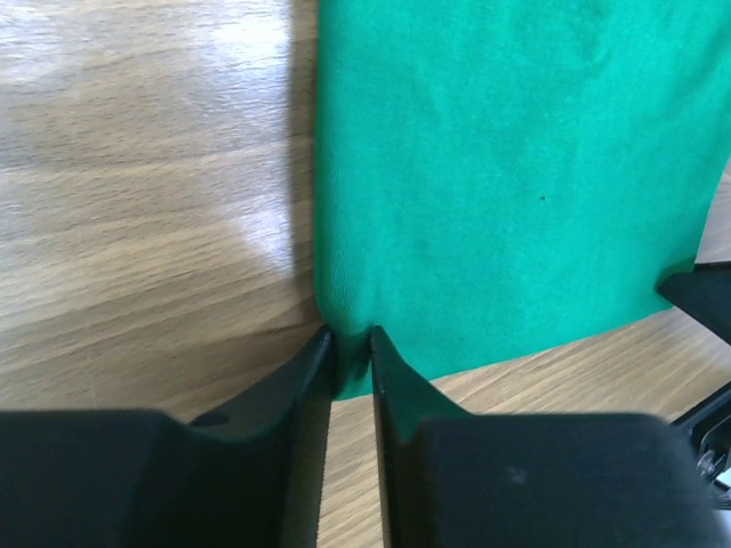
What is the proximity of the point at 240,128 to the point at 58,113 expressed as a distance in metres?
0.041

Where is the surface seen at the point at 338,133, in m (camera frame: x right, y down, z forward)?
(-0.009, -0.042, 0.129)

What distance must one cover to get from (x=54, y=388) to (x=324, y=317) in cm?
7.6

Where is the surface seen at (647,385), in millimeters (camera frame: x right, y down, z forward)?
(181, 69, 288)

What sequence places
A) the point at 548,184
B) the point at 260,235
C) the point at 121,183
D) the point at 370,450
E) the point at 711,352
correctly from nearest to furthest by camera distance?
the point at 370,450 → the point at 121,183 → the point at 260,235 → the point at 548,184 → the point at 711,352

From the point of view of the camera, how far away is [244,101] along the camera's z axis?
0.387 feet

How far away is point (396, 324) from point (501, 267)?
0.051 meters

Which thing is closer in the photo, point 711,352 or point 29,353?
point 29,353

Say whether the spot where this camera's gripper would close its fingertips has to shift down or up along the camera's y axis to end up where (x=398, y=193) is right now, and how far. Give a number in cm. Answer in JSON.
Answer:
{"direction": "up", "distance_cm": 4.6}

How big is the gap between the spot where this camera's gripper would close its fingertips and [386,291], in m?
0.019

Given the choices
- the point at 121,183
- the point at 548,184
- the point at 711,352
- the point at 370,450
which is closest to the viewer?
the point at 370,450

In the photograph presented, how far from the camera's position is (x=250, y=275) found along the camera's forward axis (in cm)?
13.3

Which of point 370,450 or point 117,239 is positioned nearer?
point 370,450

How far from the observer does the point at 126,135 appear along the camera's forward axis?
0.351 ft

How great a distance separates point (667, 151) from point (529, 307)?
0.337 ft

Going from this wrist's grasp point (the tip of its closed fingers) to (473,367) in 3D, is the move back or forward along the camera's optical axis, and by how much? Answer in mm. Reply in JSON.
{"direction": "forward", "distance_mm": 36}

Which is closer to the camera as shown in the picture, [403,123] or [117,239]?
[117,239]

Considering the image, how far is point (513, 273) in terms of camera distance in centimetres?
18.1

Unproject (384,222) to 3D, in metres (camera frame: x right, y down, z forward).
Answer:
(0.005, -0.018, 0.144)

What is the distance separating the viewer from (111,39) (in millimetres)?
100

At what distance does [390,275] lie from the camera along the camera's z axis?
0.151m

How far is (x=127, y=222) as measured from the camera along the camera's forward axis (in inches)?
4.43

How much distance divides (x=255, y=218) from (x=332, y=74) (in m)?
0.046

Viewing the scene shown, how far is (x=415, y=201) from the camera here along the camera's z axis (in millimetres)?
148

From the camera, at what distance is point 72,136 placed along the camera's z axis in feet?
0.334

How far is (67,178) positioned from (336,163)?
6.8cm

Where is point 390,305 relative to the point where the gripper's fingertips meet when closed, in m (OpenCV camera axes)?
(0.014, -0.010, 0.005)
